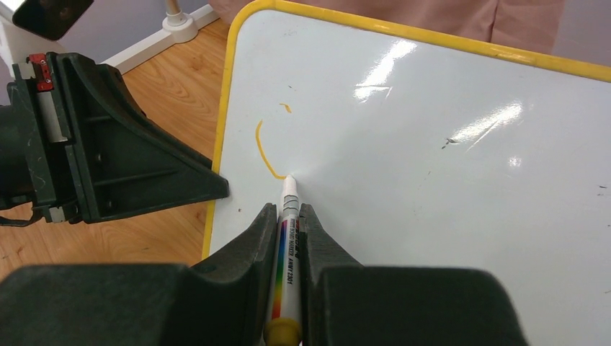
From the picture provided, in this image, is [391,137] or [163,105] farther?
[163,105]

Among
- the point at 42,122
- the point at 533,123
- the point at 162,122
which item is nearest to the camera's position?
the point at 533,123

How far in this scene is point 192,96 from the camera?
487mm

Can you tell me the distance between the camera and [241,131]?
0.633ft

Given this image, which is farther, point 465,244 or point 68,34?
point 68,34

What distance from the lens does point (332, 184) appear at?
0.191 meters

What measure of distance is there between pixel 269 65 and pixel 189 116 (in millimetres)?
327

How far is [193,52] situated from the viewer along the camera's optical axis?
0.549m

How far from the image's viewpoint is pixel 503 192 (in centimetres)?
16.1

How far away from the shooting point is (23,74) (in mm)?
162

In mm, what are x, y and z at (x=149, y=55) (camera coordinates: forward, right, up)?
(542, -270, 203)

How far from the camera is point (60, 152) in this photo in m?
0.176

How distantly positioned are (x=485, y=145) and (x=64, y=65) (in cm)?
22.8

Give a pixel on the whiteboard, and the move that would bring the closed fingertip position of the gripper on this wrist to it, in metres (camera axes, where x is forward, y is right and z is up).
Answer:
[432,144], offset (0.017, 0.076, 0.034)

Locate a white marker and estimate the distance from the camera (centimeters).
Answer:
(283, 280), 9.3 centimeters

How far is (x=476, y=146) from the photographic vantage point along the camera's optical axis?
15.9cm

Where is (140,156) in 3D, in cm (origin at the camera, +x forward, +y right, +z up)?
(19.4, -10.2, 0.9)

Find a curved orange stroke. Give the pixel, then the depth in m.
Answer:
(261, 151), 0.194 m

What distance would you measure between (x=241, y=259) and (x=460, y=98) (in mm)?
135

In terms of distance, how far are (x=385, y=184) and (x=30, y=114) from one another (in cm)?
19.8
